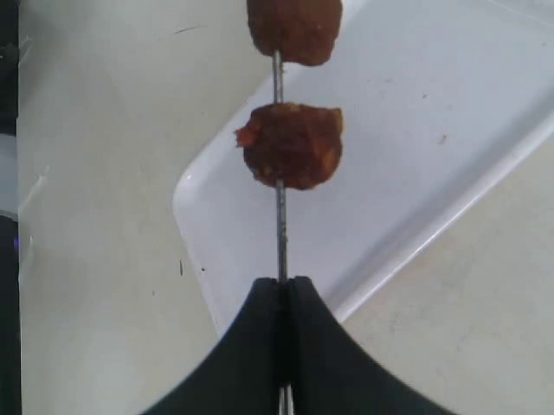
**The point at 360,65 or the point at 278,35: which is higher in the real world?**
point at 278,35

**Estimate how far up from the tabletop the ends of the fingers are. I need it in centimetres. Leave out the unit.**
10.6

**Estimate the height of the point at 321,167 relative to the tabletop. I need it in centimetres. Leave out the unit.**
12.8

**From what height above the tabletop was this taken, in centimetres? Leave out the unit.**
20.3

